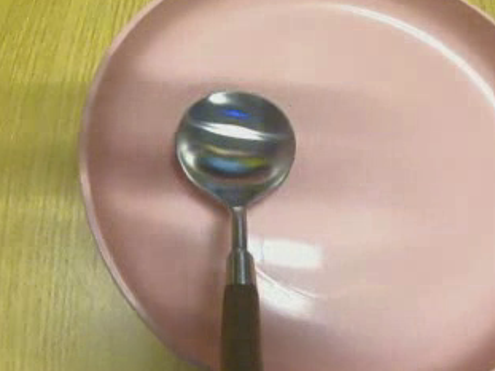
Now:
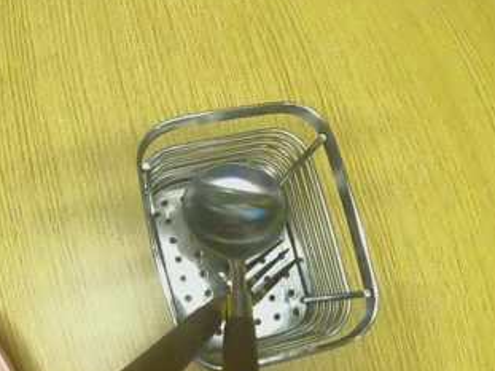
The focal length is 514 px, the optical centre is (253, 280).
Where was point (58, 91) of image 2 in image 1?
out of view
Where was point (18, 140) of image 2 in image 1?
out of view
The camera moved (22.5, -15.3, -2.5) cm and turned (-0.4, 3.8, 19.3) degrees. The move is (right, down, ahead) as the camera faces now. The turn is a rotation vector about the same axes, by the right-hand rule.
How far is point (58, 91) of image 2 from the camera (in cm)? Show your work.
In image 1: out of view, so can't triangulate
Depth by eye ~ 28.5 cm
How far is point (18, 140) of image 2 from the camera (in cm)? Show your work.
In image 1: out of view, so can't triangulate
Depth by eye ~ 27.7 cm
